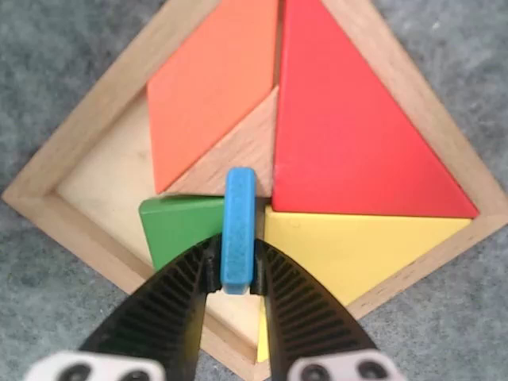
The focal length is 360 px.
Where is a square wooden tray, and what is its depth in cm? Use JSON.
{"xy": [112, 95], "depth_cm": 10.5}
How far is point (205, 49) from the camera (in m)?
0.098
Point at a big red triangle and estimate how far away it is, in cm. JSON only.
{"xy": [340, 135], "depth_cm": 10.7}
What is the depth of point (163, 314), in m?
0.088
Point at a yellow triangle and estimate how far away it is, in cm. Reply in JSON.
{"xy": [349, 253], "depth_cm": 12.3}
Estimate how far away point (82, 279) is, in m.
0.138
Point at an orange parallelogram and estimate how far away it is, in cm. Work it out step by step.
Pixel: (211, 88)
Edge pixels: (172, 55), (242, 119)
Span in the image = √((242 − 172)² + (119 − 55)²) = 95 px
Physical span ≈ 2.6 cm
Distance = focal length × physical span / span in the image = 360 × 2.6 / 95 = 9.9 cm
